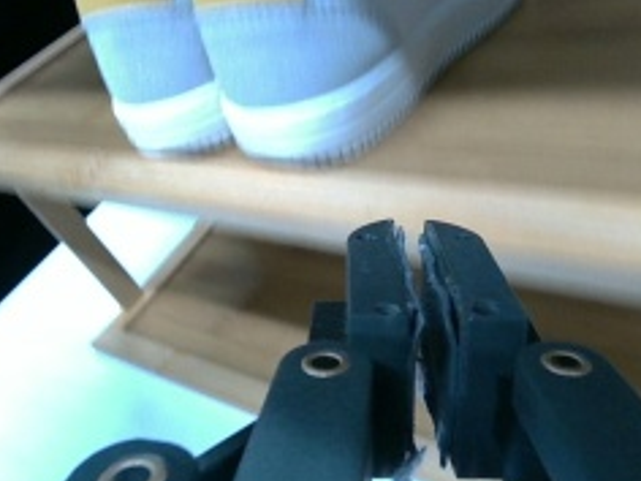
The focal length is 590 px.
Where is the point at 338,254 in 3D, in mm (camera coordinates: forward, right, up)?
(431, 14, -10)

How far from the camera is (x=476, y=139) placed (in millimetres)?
168

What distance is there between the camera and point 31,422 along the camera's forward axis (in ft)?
1.411

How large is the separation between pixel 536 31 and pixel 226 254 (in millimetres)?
327

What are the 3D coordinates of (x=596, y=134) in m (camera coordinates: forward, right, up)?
(0.151, 0.073, 0.028)

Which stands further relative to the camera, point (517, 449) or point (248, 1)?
point (248, 1)

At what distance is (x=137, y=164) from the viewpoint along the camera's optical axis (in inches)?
9.08

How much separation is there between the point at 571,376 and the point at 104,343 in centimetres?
43.0

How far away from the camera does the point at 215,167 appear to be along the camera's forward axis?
207 millimetres

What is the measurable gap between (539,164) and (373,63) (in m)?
0.059

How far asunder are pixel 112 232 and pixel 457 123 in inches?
18.22

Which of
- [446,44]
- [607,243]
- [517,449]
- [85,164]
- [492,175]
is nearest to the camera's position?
[517,449]

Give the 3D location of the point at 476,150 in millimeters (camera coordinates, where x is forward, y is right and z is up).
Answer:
(164, 44, 25)

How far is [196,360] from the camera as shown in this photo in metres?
0.401

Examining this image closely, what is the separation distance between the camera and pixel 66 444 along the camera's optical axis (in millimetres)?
403

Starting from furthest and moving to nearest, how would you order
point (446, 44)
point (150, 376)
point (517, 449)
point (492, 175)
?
point (150, 376), point (446, 44), point (492, 175), point (517, 449)

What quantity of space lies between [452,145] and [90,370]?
366 millimetres

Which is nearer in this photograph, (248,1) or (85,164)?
(248,1)

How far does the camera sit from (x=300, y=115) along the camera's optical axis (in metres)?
0.179

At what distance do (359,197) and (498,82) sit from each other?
0.207 feet

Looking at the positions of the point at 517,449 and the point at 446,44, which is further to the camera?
the point at 446,44

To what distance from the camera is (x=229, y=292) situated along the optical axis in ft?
1.459

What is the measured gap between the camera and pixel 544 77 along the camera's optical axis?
0.587ft
